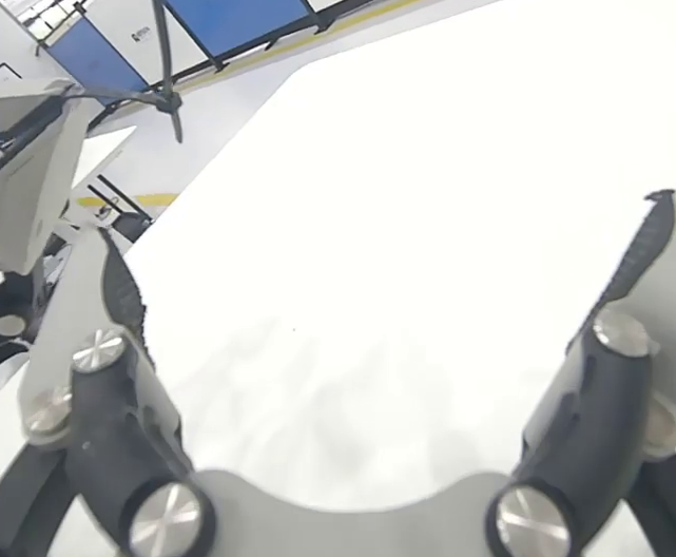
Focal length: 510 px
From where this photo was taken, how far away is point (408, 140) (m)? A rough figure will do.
0.37 metres.

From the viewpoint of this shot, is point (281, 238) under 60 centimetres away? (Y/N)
Y.

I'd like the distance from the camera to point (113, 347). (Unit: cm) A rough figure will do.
9 centimetres.

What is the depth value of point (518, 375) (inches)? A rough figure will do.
8 inches.

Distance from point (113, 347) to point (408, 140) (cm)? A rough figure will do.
32 centimetres.

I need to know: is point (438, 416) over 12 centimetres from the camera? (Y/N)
Y.

